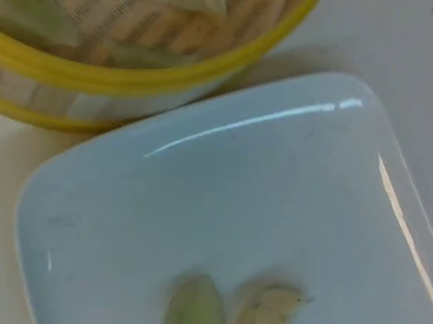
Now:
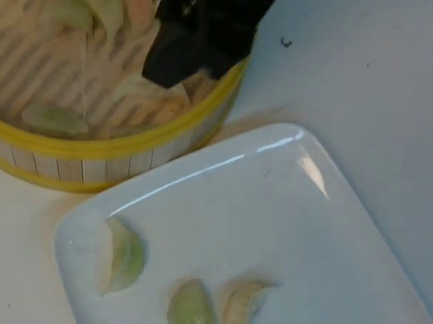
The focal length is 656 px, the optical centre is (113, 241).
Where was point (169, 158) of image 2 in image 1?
[186, 100]
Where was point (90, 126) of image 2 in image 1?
[82, 35]
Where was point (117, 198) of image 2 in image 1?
[112, 150]
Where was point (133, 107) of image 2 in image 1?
[147, 16]
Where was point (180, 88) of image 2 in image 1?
[218, 0]
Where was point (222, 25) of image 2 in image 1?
moved
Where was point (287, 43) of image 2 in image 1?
out of view
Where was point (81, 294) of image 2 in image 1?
[49, 288]
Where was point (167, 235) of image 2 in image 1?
[172, 210]
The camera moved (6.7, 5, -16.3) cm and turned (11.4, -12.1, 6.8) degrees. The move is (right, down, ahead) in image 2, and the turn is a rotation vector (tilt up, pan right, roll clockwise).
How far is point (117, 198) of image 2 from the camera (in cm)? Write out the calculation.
Match in image 1: (112, 150)
Lens distortion: small
Without the rotation = (112, 150) rotated by (-11.4, 12.1, -6.8) degrees = (249, 273)
Shift in x = 249 − 117 = 132 px
Pixels from centre = 249 − 113 = 136 px
Depth = (focal length × move right − pixels from centre × move ahead) / shift = (656 × 6.7 − 136 × (-16.3)) / 132 = (4395.2 − (-2216.8)) / 132 = 6612 / 132 = 50.1 cm
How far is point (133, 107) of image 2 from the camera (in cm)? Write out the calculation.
Match in image 1: (147, 16)
Lens distortion: small
Without the rotation = (147, 16) rotated by (-11.4, 12.1, -6.8) degrees = (265, 140)
Shift in x = 265 − 133 = 132 px
Pixels from centre = 265 − 113 = 152 px
Depth = (focal length × move right − pixels from centre × move ahead) / shift = (656 × 6.7 − 152 × (-16.3)) / 132 = (4395.2 − (-2477.6)) / 132 = 6872.8 / 132 = 52.1 cm
